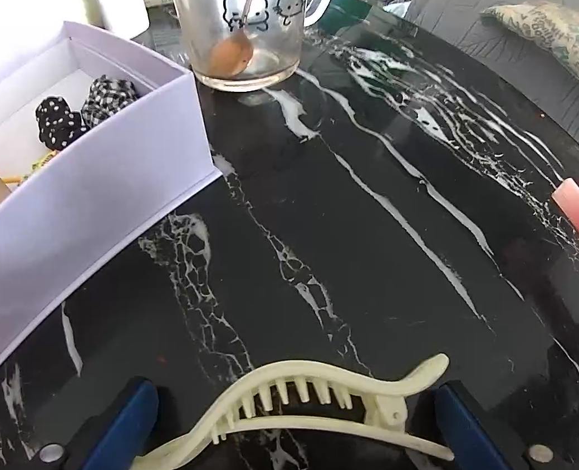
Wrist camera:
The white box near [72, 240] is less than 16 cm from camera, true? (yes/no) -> Yes.
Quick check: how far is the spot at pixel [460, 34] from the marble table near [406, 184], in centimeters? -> Best guess: 39.2 cm.
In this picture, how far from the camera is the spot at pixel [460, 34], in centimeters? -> Somewhere near 38.2 cm.
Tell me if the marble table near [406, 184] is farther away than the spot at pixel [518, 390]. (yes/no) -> Yes.
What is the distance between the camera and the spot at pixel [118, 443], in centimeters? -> The spot at pixel [118, 443] sits about 7.4 cm away.
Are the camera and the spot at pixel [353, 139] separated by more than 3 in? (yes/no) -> Yes.
